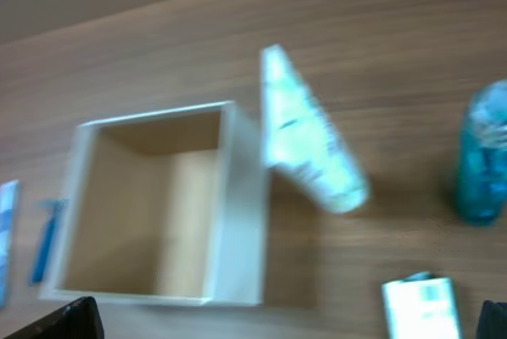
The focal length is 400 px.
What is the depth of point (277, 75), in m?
0.240
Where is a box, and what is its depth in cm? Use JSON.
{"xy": [161, 241], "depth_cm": 47.4}
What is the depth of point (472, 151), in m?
0.258
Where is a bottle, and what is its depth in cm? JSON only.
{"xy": [501, 113], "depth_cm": 22.0}
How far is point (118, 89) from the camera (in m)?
0.586
